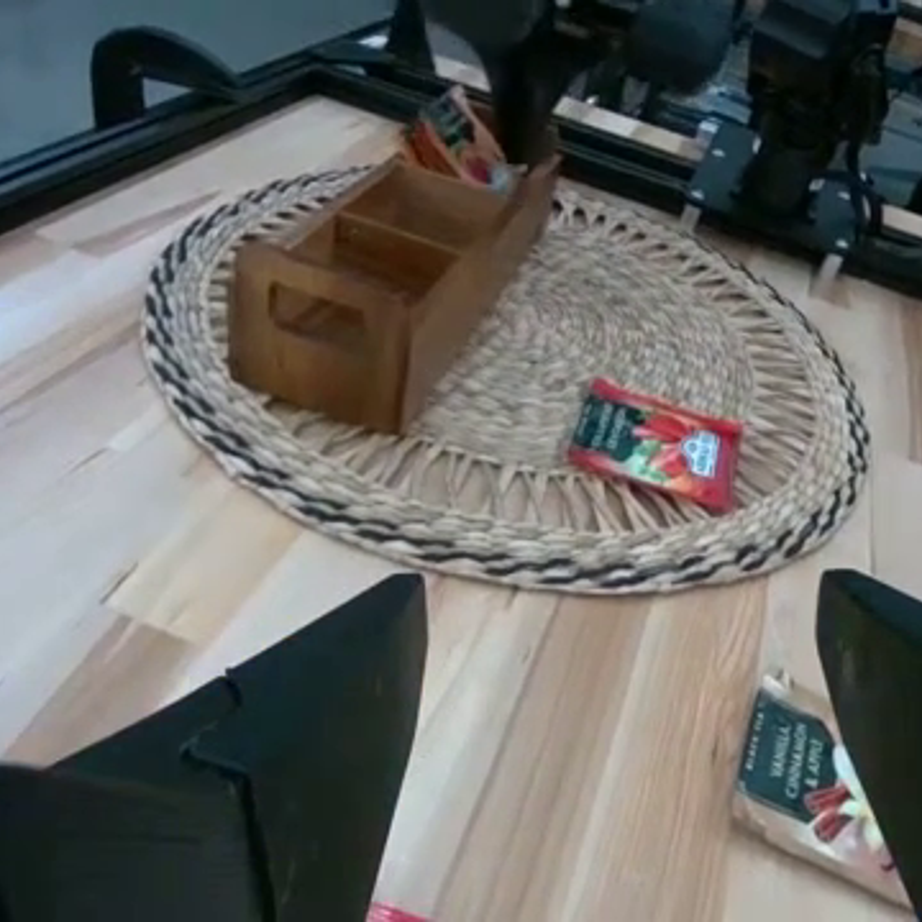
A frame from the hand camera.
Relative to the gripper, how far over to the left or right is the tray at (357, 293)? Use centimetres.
8.6 cm to the left
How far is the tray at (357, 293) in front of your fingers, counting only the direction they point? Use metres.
0.222 m
